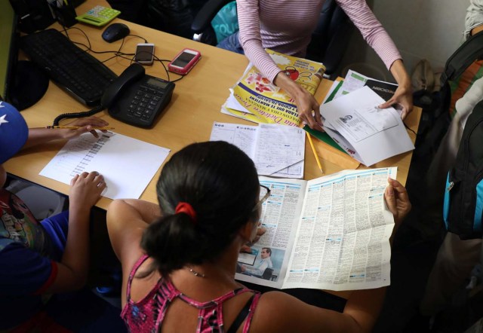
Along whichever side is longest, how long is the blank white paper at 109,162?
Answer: 33 cm
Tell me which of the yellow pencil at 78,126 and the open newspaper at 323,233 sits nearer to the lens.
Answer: the open newspaper
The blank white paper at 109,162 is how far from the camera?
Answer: 159 cm
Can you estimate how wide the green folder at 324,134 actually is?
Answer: 20 cm
